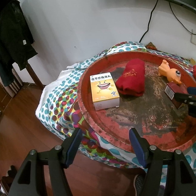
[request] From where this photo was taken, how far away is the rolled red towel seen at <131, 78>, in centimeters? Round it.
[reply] Approx. 17 centimeters.
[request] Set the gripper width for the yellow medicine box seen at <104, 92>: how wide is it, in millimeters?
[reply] Approx. 51 millimeters.
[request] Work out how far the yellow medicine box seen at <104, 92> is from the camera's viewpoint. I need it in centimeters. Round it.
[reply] Approx. 18 centimeters.
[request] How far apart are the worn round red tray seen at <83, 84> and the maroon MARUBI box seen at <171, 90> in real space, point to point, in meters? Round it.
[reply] Approx. 0.20 meters.
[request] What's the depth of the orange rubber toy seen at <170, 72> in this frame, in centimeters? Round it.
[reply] Approx. 19 centimeters.
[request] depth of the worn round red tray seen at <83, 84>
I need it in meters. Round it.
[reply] Approx. 0.20 meters.
